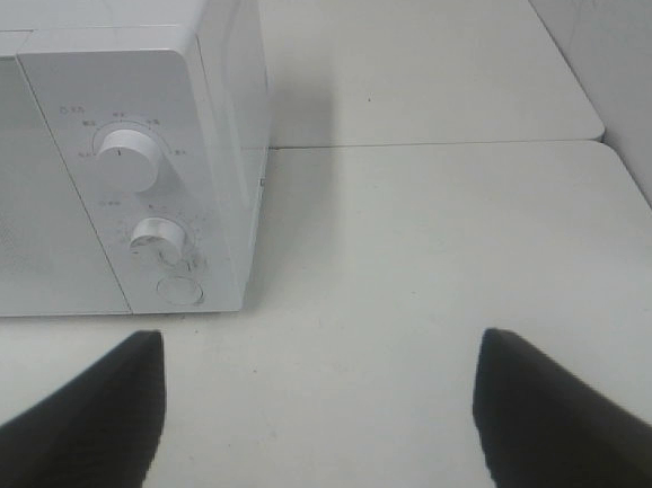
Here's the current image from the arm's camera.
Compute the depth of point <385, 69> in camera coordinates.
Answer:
77.3 centimeters
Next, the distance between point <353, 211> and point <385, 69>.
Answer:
29.1 centimeters
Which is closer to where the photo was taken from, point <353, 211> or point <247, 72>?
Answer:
point <247, 72>
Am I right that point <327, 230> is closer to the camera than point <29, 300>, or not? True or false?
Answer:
false
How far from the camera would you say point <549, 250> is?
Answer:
53.0 centimeters
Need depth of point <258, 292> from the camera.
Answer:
50.7 centimeters
